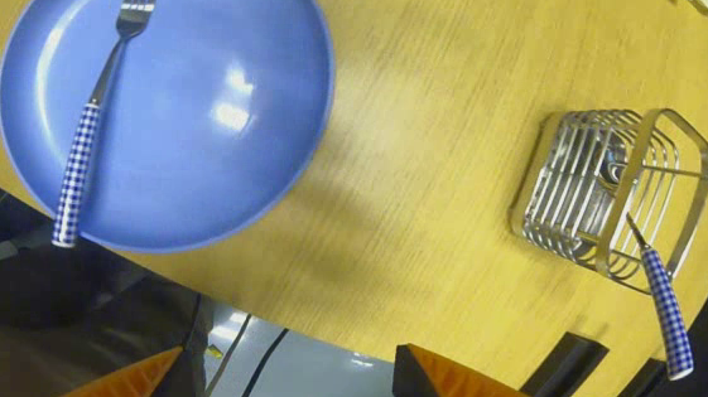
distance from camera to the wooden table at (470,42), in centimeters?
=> 25.2 cm
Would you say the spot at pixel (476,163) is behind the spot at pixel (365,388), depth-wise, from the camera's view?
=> no
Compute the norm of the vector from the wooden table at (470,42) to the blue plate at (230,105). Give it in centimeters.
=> 16.3 cm
